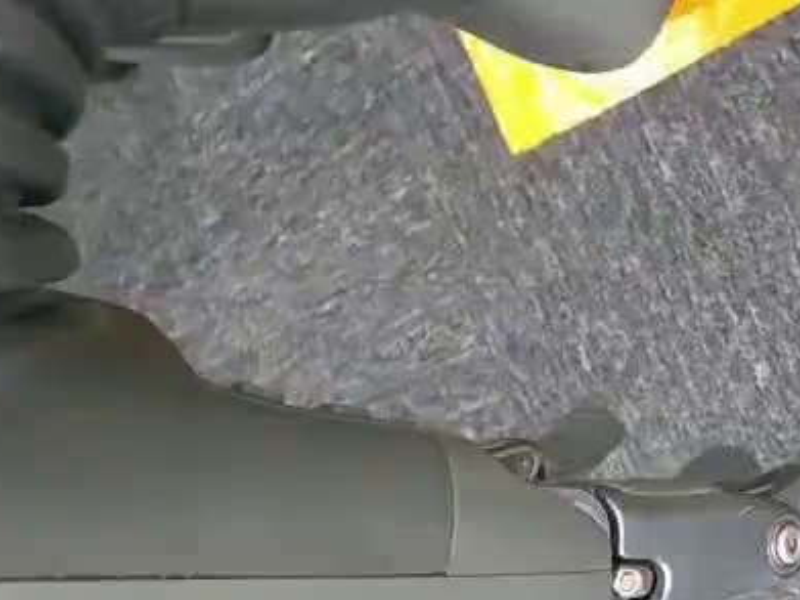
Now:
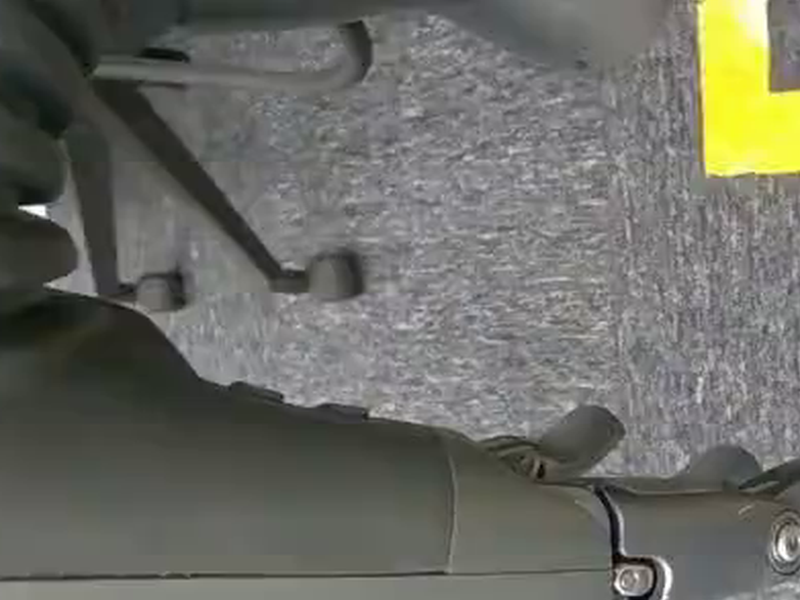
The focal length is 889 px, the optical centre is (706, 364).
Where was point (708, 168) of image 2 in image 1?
[513, 148]
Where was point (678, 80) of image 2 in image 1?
[455, 81]
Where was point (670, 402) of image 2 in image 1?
[561, 382]
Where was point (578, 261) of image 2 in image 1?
[424, 289]
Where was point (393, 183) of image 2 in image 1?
[215, 297]
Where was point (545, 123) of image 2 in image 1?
[344, 174]
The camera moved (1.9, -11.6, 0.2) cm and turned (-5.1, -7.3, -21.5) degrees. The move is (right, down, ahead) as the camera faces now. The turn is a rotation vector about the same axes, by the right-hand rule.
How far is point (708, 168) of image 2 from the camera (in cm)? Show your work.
In image 1: (513, 148)
Lens distortion: small
Corrected for the turn = (513, 148) rotated by (5.1, 7.3, 21.5) degrees = (731, 31)
Disparity in y = 31 − 168 = -137 px
Pixels from centre = 31 − 364 = -333 px
Depth = (focal length × move down − pixels from centre × move ahead) ÷ disparity = (889 × (-11.6) − (-333) × 0.2) ÷ (-137) = (-10312.4 − (-66.6)) ÷ (-137) = -10245.8 ÷ (-137) = 74.8 cm
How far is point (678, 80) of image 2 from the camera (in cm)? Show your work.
In image 1: (455, 81)
Lens distortion: small
Corrected for the turn = (455, 81) rotated by (5.1, 7.3, 21.5) degrees = (701, -54)
Disparity in y = -54 − 80 = -134 px
Pixels from centre = -54 − 364 = -418 px
Depth = (focal length × move down − pixels from centre × move ahead) ÷ disparity = (889 × (-11.6) − (-418) × 0.2) ÷ (-134) = (-10312.4 − (-83.6)) ÷ (-134) = -10228.8 ÷ (-134) = 76.3 cm
